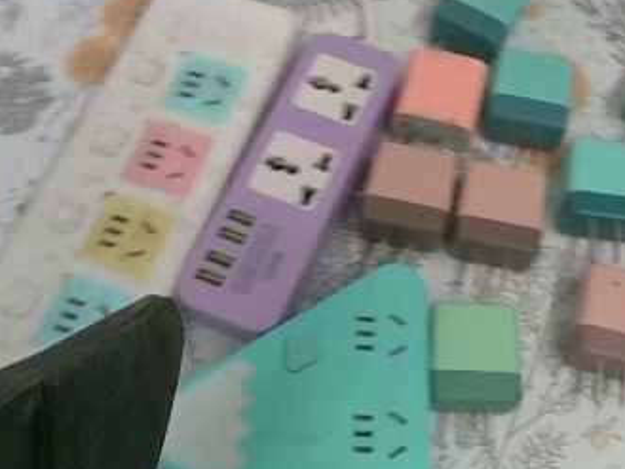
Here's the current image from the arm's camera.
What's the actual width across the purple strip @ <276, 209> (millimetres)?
Roughly 53 millimeters.

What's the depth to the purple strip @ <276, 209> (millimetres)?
Roughly 345 millimeters.

